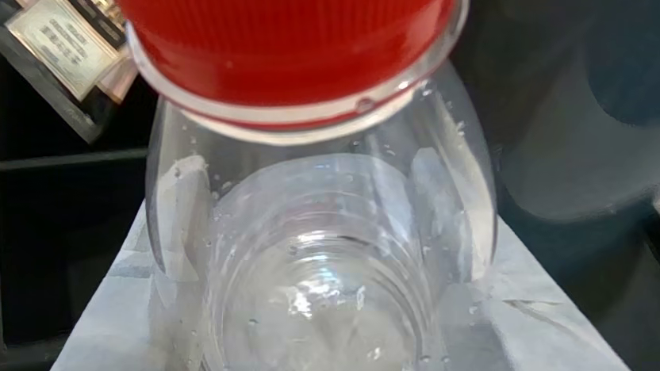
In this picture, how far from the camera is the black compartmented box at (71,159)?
That's 22.4 cm.

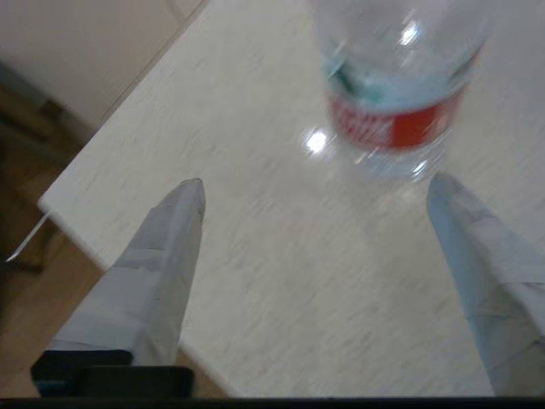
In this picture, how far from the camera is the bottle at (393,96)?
That's 13.2 cm.

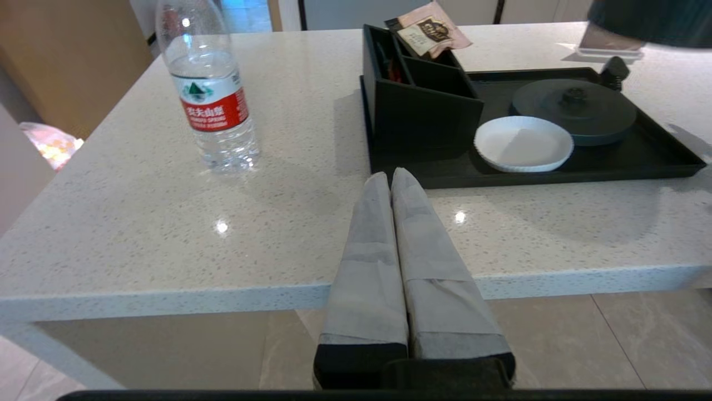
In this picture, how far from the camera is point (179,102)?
That's 53.0 cm.

